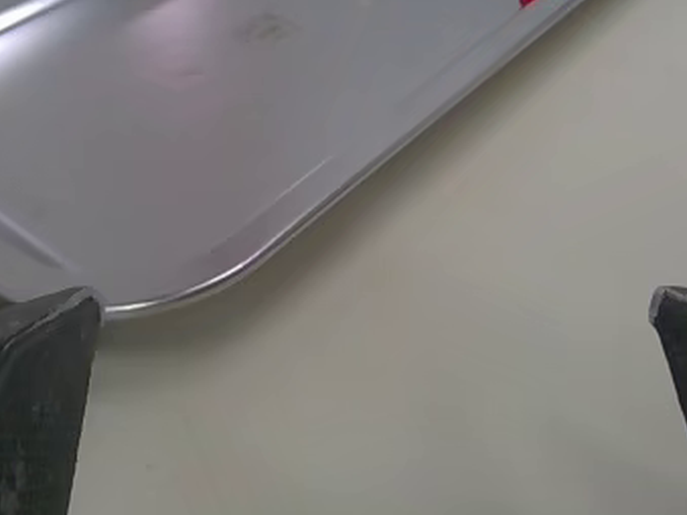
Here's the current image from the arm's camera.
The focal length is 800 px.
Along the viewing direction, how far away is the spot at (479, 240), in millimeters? 215
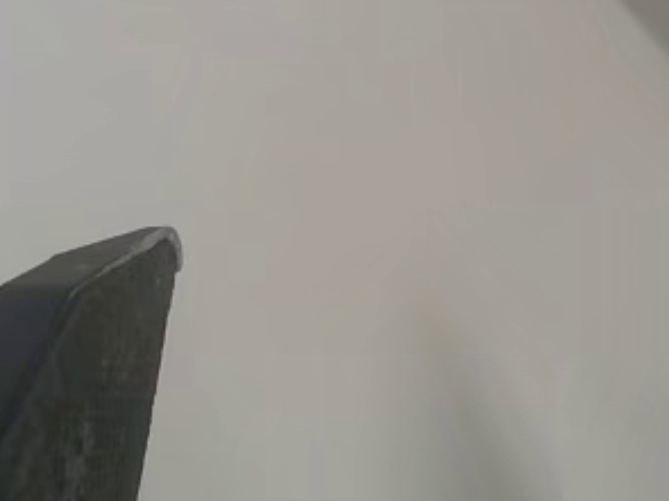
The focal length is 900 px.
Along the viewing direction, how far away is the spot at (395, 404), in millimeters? 183
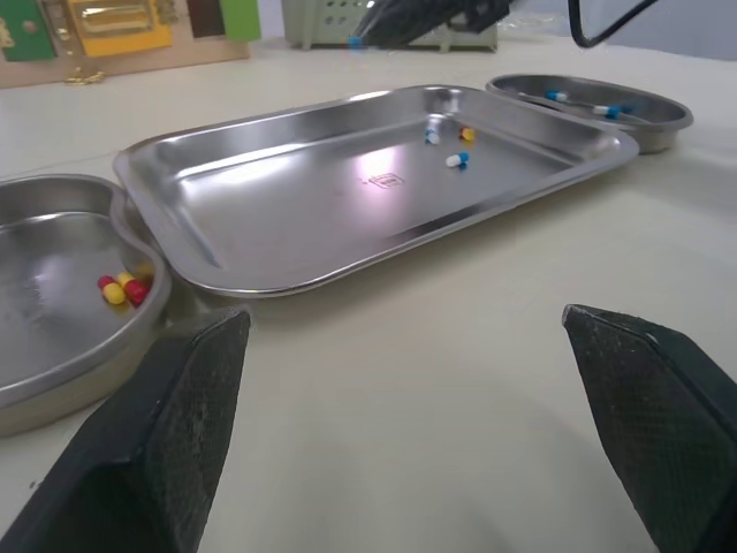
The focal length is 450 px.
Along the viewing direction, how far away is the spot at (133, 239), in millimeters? 195
